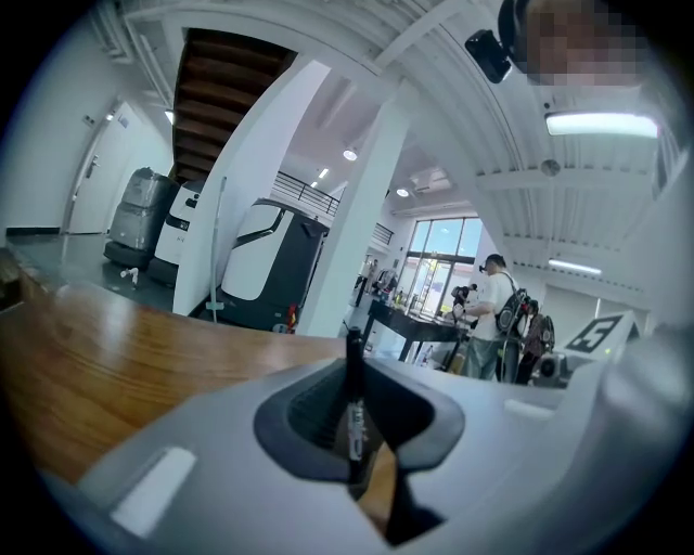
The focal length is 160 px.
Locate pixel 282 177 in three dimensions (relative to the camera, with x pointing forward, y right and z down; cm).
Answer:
(551.8, -262.3, -391.4)

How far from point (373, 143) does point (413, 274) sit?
654.3cm

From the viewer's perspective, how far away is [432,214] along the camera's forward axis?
21.582 ft

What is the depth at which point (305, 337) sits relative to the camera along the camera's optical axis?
0.539 m

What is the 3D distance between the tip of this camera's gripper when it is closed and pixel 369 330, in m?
1.306

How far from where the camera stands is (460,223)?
224.13 inches

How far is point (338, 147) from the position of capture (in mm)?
5376

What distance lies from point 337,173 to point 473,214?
575.7 centimetres

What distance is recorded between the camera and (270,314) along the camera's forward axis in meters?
1.193

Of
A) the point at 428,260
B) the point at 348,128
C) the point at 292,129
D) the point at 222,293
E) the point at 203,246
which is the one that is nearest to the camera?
the point at 203,246

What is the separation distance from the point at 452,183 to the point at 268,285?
671.6 centimetres

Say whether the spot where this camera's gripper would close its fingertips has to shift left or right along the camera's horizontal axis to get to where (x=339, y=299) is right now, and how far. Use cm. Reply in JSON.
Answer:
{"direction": "left", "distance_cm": 6.9}

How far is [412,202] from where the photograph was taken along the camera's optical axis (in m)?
6.911

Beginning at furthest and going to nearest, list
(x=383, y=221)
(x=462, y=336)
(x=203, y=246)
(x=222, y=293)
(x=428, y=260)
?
(x=383, y=221)
(x=428, y=260)
(x=462, y=336)
(x=222, y=293)
(x=203, y=246)

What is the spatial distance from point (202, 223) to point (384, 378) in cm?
114.1

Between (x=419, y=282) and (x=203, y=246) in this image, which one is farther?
(x=419, y=282)

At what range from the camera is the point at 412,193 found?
6523 mm

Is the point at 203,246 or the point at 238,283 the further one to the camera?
the point at 238,283

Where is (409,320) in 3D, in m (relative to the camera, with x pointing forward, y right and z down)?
(1.010, 0.386, 0.279)

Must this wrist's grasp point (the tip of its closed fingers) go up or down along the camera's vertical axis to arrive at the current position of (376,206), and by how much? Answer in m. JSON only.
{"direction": "up", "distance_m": 0.512}

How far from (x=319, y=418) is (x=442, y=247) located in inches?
287.65

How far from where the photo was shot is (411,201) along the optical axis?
697.6 cm

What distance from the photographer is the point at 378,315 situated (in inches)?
49.42

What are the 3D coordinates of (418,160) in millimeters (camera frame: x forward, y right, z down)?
(4764, 2377, -4085)

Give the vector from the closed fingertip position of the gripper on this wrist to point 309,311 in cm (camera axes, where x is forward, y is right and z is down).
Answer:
(89.2, -26.2, 16.2)

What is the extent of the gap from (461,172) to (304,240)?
81.78 inches

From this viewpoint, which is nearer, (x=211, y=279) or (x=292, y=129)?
(x=211, y=279)
